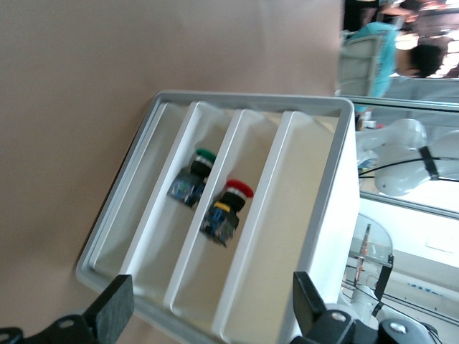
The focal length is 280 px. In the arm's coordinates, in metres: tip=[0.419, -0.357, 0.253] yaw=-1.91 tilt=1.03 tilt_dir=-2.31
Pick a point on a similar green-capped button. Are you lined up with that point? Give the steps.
Similar green-capped button: pixel (194, 176)
Spot straight below the gripper: (15, 181)
Offset right in the picture ~ 0.154 m
Offset up in the picture ~ -0.028 m
Picture right, in the arm's axes = (cos(yaw), sin(yaw)) = (cos(-1.91), sin(-1.91)) = (-0.333, -0.943)
Picture up, in the arm's axes = (-sin(yaw), cos(yaw)) = (0.943, -0.333)
Move = offset right * picture right + offset up * picture up = 0.154 * (-0.333, -0.943) + (-0.028) * (0.943, -0.333) = (-0.078, -0.136) m
New position = tip + move = (0.419, -0.357) + (-0.078, -0.136) = (0.341, -0.493) m
Distance to move = sqrt((-0.078)**2 + (-0.136)**2) = 0.157 m
Lined up (within 0.02 m)? 0.157 >= 0.02, so no
